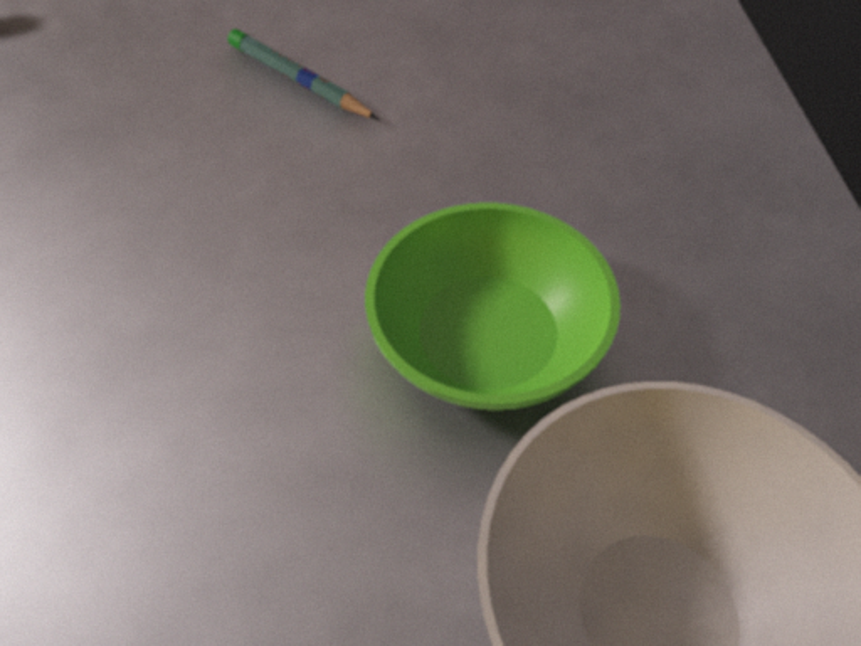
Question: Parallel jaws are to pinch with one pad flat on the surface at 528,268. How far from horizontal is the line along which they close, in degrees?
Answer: 46 deg

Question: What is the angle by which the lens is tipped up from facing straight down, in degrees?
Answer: 36 deg

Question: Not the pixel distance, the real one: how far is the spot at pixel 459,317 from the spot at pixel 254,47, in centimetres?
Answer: 19 cm

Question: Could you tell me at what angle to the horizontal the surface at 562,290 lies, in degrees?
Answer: 45 deg

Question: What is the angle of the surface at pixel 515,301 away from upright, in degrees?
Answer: 90 deg

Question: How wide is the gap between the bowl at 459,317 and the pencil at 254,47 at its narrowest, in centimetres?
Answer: 9 cm

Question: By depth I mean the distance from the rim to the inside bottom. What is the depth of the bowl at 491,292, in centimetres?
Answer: 2 cm

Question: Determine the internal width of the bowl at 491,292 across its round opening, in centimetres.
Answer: 8 cm

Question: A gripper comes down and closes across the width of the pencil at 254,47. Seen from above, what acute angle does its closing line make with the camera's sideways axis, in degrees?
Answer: 48 deg

